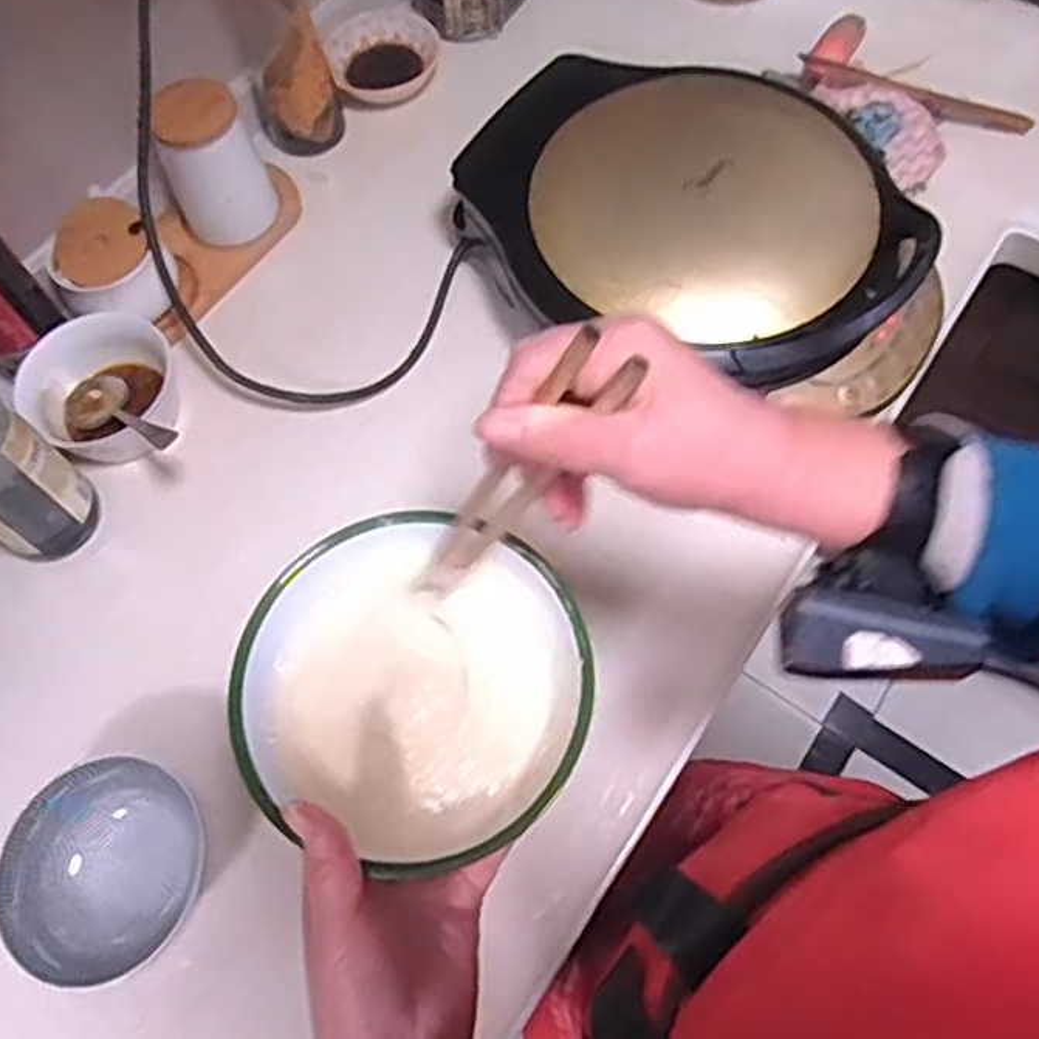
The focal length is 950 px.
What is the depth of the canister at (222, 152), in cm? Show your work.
Opposite edges: (174, 81), (248, 244)
Real size ≈ 14.1 cm
Apparent size = √((248 - 174)² + (244 - 81)²) = 179 px
Depth = focal length · real size / apparent size = 950 · 14.1 / 179 = 74.8 cm
